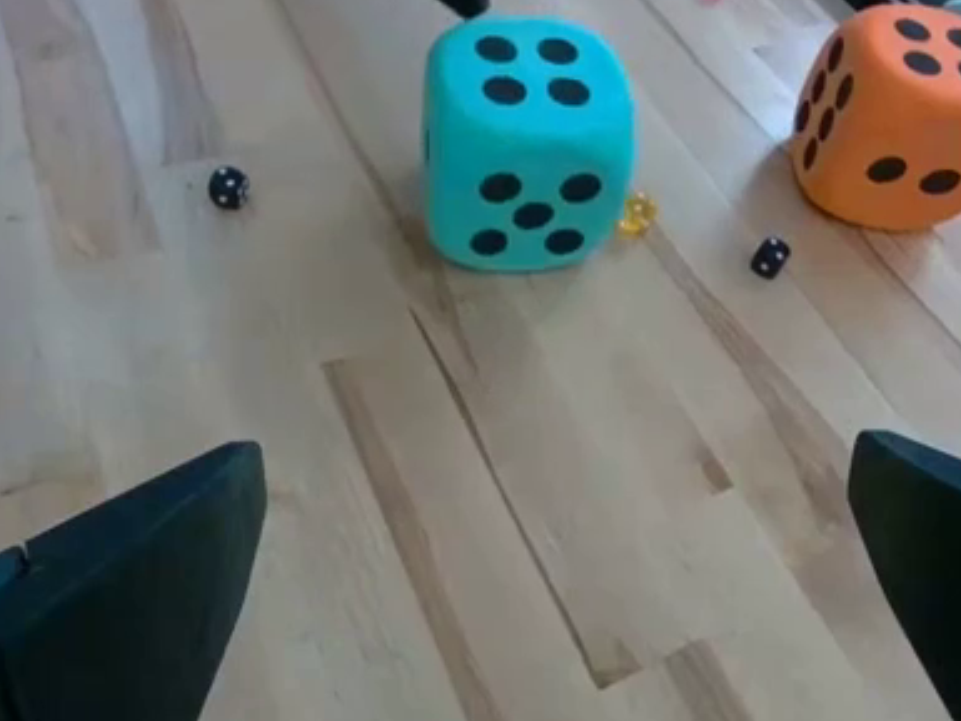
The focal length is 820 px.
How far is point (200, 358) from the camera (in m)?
0.325
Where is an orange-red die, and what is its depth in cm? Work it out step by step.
Pixel: (912, 113)
Endpoints: (873, 229), (945, 11)
Span in pixels = √((945 − 873)² + (229 − 11)²) = 230 px
Physical span ≈ 10.6 cm
Depth = focal length × physical span ÷ span in pixels = 820 × 10.6 ÷ 230 = 37.8 cm
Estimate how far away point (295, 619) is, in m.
0.273
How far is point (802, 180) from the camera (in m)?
0.413
